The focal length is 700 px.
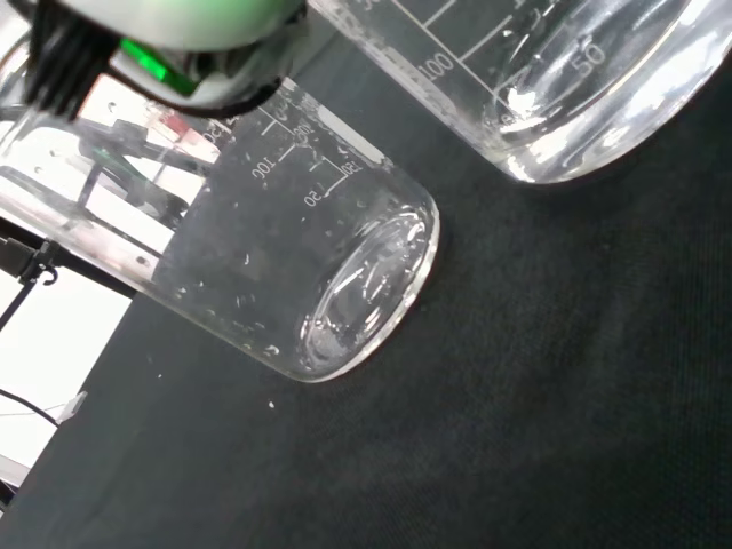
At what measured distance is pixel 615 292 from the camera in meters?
0.11

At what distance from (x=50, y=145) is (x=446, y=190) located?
3.70 inches

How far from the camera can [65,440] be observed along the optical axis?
1.354ft

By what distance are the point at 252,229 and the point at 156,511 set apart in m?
0.11

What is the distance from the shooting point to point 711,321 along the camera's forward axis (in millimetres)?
92

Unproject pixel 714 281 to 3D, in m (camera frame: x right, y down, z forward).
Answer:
(0.047, 0.001, 0.096)

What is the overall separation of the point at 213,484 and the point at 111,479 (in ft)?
0.36

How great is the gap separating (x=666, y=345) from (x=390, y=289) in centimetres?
7.4

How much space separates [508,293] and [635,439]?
4.6cm

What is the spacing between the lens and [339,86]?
0.37 meters

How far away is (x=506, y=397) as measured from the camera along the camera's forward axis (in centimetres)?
11.6

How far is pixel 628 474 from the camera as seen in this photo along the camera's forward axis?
8.9 cm

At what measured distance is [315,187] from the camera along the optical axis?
15.6 cm

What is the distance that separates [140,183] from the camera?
14.5 centimetres

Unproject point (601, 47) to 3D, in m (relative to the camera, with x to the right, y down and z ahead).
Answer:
(0.039, -0.038, 0.117)

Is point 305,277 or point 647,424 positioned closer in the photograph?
point 647,424

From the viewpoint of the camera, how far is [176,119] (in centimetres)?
14.1

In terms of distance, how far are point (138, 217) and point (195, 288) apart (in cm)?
2.0

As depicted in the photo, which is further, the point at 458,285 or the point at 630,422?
the point at 458,285

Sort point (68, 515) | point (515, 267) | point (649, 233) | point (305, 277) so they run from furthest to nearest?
point (68, 515) > point (305, 277) > point (515, 267) > point (649, 233)

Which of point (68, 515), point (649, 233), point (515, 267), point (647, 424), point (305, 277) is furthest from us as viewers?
point (68, 515)

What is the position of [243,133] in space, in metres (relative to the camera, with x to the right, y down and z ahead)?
(-0.026, -0.030, 0.147)
